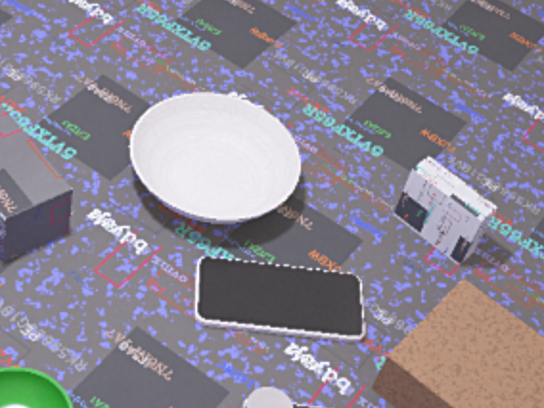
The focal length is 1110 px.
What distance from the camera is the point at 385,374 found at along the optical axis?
97.6 centimetres

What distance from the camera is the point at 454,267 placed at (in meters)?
1.12

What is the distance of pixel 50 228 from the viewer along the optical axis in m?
1.02

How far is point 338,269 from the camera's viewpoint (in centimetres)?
108.5

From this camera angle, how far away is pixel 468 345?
3.230 ft

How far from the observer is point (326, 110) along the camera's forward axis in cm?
123.1

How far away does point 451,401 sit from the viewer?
94.2cm
